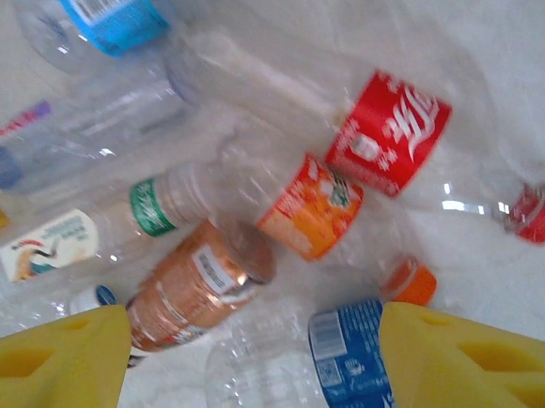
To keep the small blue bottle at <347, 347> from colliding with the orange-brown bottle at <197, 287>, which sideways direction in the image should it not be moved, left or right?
left
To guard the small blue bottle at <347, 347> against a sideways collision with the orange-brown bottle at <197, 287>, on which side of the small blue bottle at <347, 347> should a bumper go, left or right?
left
